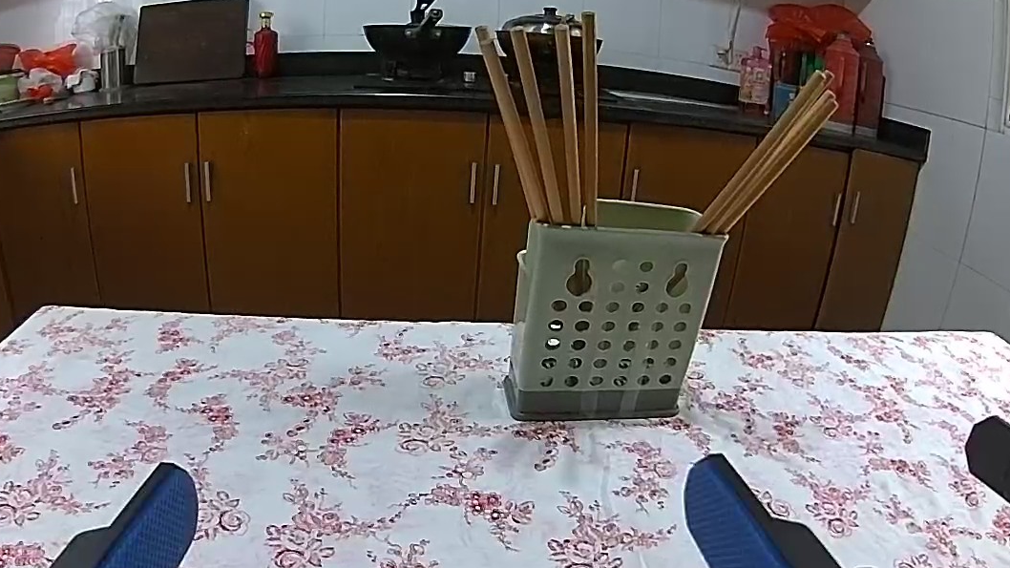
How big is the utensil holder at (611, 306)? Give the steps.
Physical size: about 15.3 cm
Edge pixels: (602, 417), (627, 202)
Size in the image = sqrt((627 - 602)^2 + (417 - 202)^2) = 216 px
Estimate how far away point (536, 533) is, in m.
0.300
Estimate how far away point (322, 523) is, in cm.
29.8
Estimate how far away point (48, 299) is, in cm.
156.2
